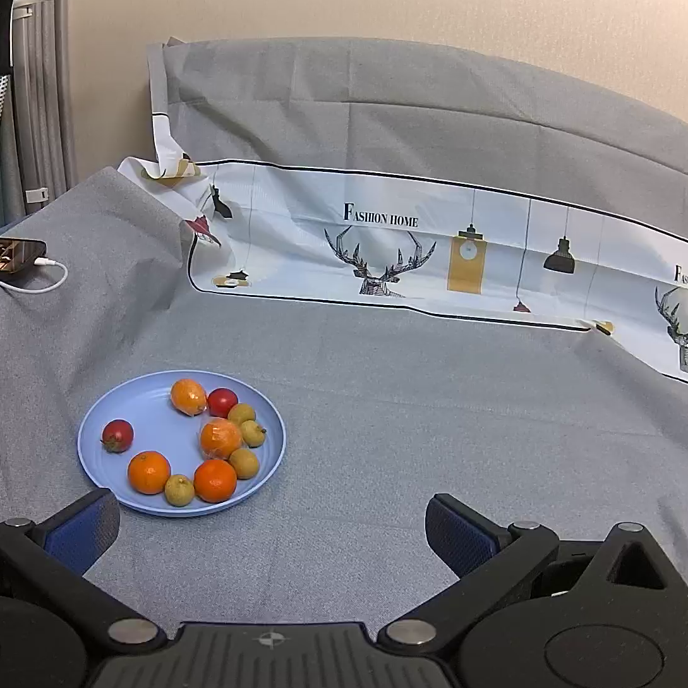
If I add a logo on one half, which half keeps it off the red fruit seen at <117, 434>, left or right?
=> Right
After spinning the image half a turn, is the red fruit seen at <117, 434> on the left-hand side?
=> No
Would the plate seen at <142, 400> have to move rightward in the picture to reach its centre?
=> Yes
